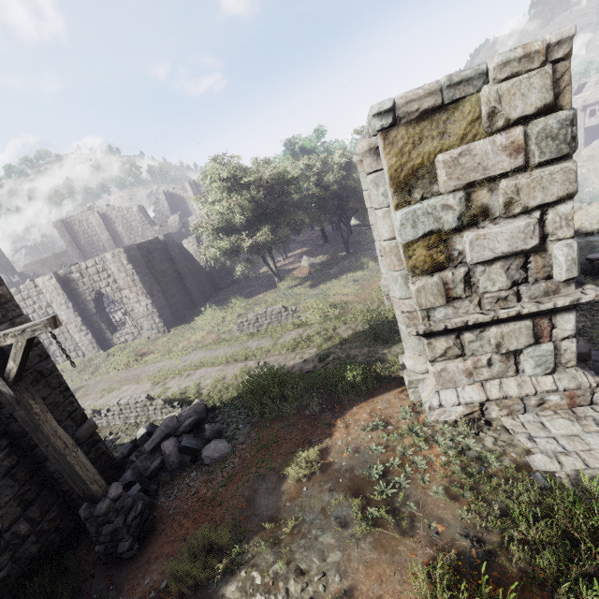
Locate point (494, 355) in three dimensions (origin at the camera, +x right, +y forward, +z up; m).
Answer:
(3.72, 5.71, -1.06)

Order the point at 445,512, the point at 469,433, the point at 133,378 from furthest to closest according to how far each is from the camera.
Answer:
the point at 133,378 > the point at 469,433 > the point at 445,512

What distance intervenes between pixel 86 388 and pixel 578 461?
1830cm

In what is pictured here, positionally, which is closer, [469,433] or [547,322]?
[547,322]

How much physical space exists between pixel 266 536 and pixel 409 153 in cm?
668

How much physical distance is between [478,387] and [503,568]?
2.91 m

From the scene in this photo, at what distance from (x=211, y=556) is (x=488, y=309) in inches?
248

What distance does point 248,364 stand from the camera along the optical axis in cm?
1121

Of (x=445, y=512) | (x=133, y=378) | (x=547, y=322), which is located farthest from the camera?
(x=133, y=378)

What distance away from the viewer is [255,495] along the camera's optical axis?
594cm

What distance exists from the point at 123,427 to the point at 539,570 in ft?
37.6

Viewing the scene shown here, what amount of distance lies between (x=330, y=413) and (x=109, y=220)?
1596 inches

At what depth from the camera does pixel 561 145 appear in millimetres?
4223

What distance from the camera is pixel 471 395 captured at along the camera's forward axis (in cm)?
597

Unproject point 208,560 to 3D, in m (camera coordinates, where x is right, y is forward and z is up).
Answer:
(-1.51, 4.96, -4.32)

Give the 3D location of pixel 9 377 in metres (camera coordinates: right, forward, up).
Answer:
(-4.50, 4.65, -1.21)

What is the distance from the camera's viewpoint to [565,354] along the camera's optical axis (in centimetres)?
548

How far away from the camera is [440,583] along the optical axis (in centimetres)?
374

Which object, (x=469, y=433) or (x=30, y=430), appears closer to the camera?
(x=30, y=430)

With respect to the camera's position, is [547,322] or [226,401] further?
[226,401]

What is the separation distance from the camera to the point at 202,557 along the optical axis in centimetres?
505

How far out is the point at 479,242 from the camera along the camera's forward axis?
193 inches

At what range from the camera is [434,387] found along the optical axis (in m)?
6.16
